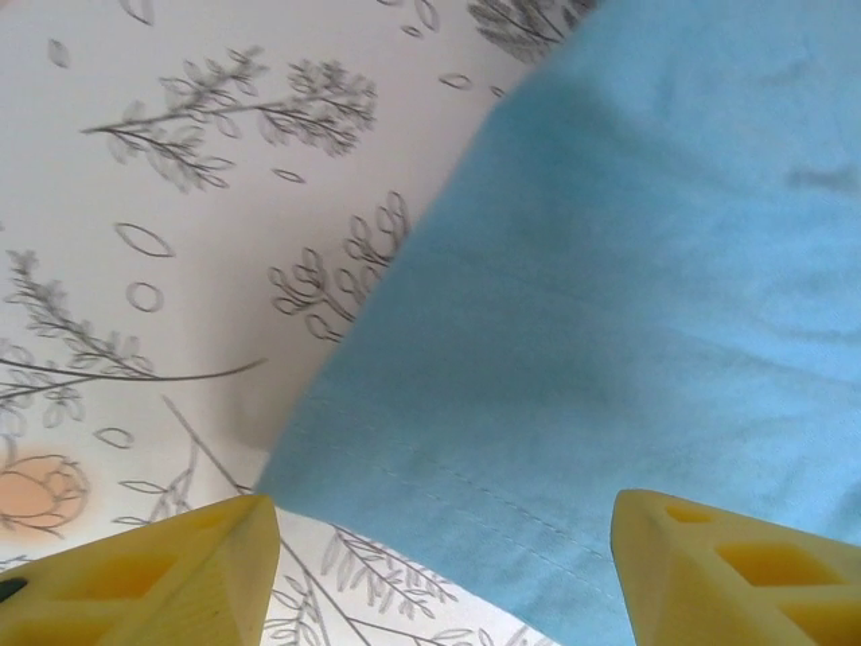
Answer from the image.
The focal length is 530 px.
Query: Which way should the end effector shift to line up with the light blue short-sleeved cotton t-shirt seen at (632, 308), left or right?
Result: right
Query: Along the approach axis only, how far from the fingertips to the light blue short-sleeved cotton t-shirt seen at (632, 308) in cm? Digits only.
Result: 3.6
